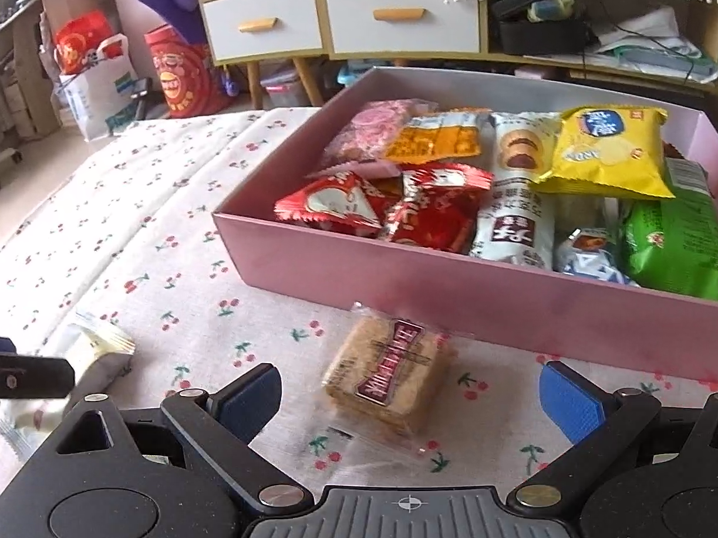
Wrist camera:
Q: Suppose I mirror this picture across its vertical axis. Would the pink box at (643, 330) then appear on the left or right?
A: left
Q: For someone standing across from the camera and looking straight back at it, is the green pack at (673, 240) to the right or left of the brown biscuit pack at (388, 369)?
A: left
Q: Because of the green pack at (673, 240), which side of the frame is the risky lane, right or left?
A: right
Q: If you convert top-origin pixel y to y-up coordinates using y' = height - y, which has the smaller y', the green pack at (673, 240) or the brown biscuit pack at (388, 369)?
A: the brown biscuit pack
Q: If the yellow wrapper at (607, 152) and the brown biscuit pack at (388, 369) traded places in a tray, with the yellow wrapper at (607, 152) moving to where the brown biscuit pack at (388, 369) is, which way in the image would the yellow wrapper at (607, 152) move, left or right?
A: left
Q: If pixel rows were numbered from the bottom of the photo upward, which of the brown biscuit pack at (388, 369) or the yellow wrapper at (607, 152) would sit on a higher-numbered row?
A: the yellow wrapper
